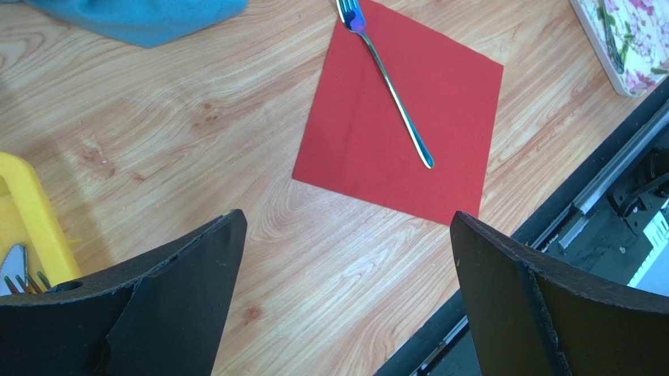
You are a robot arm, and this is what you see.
Would the hand remain short of the fork seen at (x=383, y=74) following a 600 millimeters forward move along its axis?
nope

Is the robot's tool lined up with the fork seen at (x=383, y=74), allowing 50 millimeters of error?
nope

Need the left-right offset of the red napkin seen at (x=365, y=139) wrt the fingertips.
right by 14 millimeters

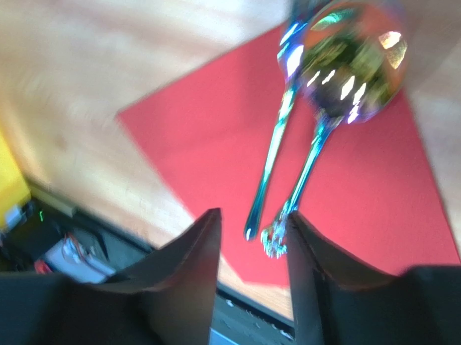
Would the hand remain short of the spoon seen at (x=354, y=63) following a 10 millimeters forward move along its axis?
yep

Is the robot's tool lined up with the spoon seen at (x=354, y=63), allowing 30 millimeters of error?
nope

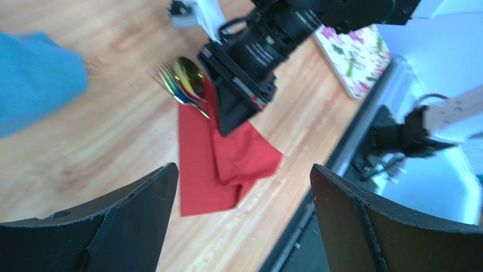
Would the hand remain short of the paper napkin seen at (x=227, y=164) following a 200 millimeters forward move along its axis?
nope

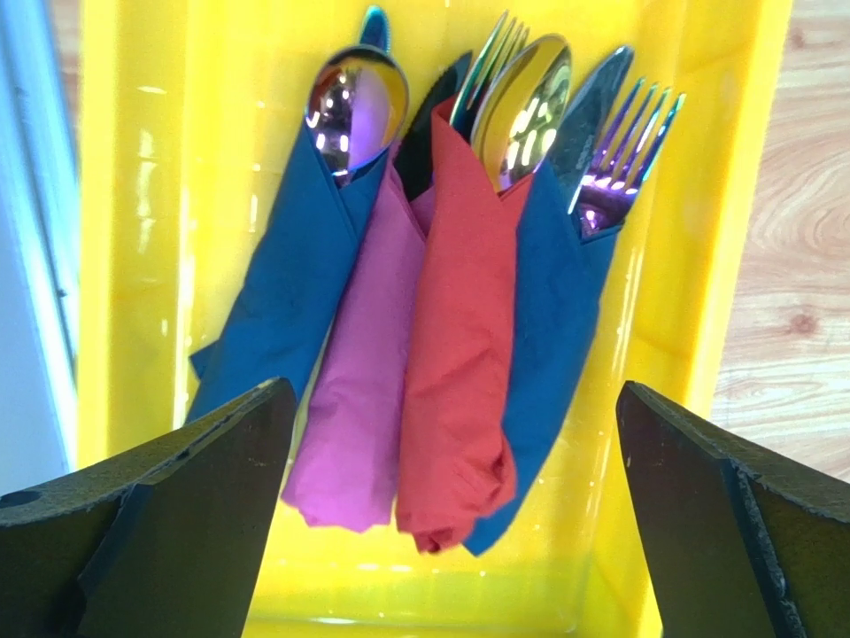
Would the hand remain short of the pink roll seen at (x=363, y=385) following a 90 millimeters forward move along its axis?
nope

